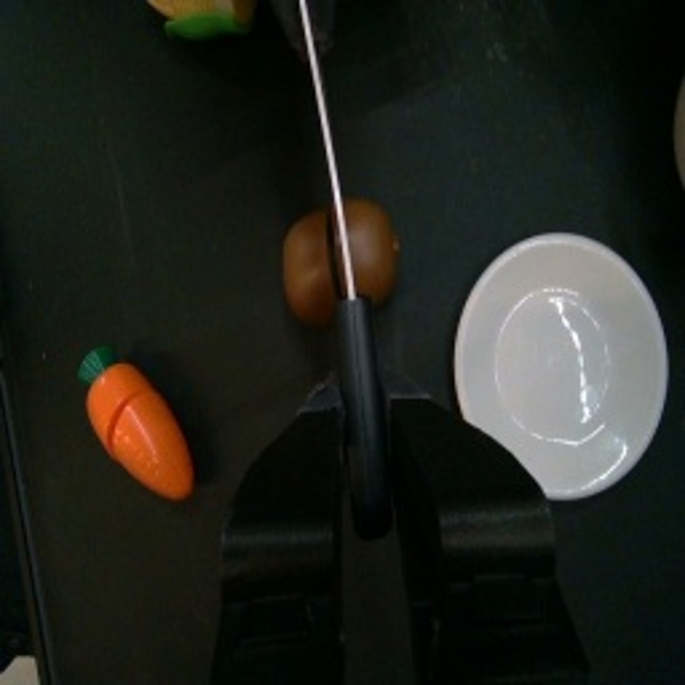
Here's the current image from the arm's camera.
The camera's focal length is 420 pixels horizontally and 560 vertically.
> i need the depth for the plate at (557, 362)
Close to 21.3cm.
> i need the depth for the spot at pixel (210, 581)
Close to 24.9cm.
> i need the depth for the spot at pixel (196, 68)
Close to 27.7cm.
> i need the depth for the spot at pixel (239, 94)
Close to 27.0cm.
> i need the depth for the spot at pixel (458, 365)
Close to 21.6cm.
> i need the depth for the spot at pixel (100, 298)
Close to 27.7cm.
